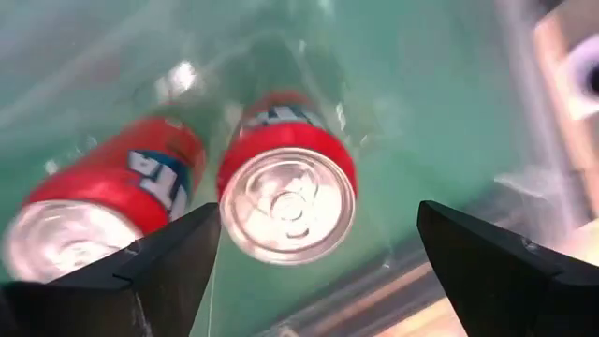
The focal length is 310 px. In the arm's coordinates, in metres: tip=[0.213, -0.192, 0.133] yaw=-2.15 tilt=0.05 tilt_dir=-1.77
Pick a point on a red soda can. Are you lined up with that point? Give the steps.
Red soda can: pixel (284, 201)
Where the gripper would land: (320, 196)
Error right in the image ≈ -0.015 m
Error up in the image ≈ -0.001 m
Image right, in the arm's axes = (cos(yaw), sin(yaw)) = (cos(-2.15), sin(-2.15)) = (-0.547, -0.837)
Image up, in the arm's axes = (-sin(yaw), cos(yaw)) = (0.837, -0.547)
Move = error right × image right + error up × image up = -0.015 × (-0.547, -0.837) + (-0.001) × (0.837, -0.547) = (0.007, 0.013) m
Goal = tip + move = (0.213, -0.192) + (0.007, 0.013) = (0.220, -0.179) m
Distance to move = √(0.007² + 0.013²) = 0.015 m
Lined up (within 0.02 m)? 0.015 < 0.02, so yes
